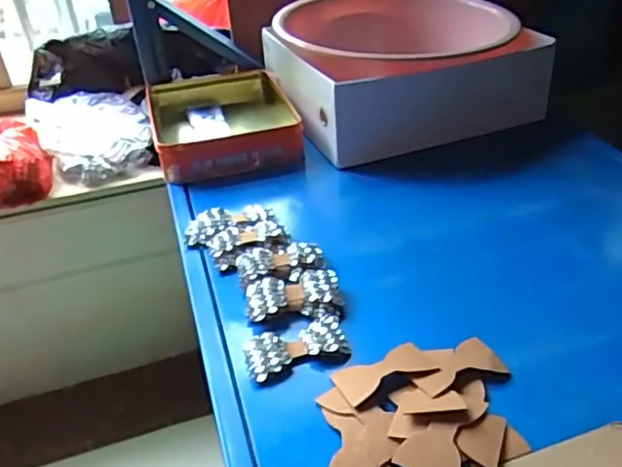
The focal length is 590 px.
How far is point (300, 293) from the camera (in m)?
0.572
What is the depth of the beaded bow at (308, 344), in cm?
53.0
